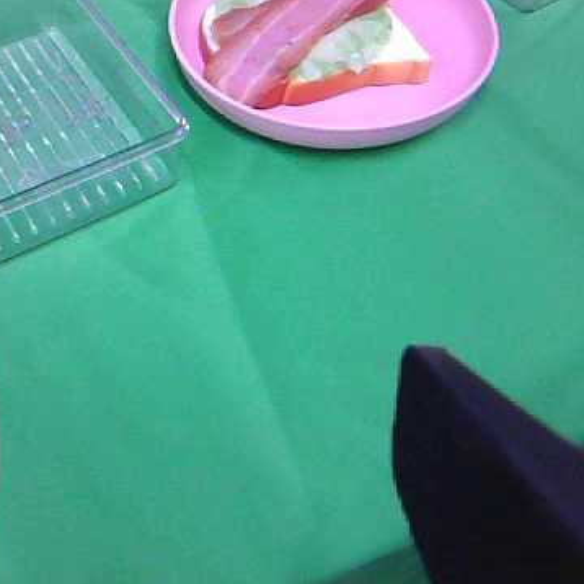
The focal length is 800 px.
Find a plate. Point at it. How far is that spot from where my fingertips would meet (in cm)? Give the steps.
Where the fingertips would meet: at (190, 407), depth ≈ 12.1 cm
Plate: at (439, 2), depth ≈ 55.7 cm
Forward = object depth − fingertip depth = 55.7 − 12.1 = 43.6 cm
Right of the fingertips ≈ 17.1 cm
Down from the fingertips ≈ -16.5 cm
Total distance = √(forward² + right² + down²) = √(43.6² + 17.1² + (-16.5)²) = 49.7 cm
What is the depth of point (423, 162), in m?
0.48
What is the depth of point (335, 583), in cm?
33.9
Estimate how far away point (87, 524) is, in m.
0.35
